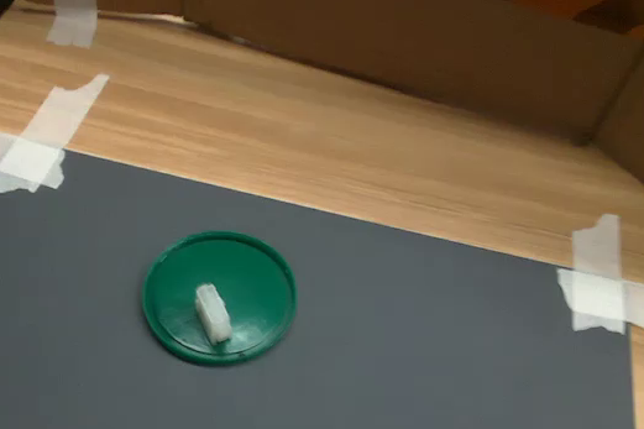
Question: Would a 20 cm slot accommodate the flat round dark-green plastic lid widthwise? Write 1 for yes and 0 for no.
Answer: 1

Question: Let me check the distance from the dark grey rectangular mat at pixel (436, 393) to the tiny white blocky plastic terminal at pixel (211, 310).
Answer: 13.2 cm.

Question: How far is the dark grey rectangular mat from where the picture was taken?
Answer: 41.5 cm.

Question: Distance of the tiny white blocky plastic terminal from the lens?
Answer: 40.6 cm.

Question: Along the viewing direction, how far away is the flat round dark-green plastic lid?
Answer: 45.2 cm.

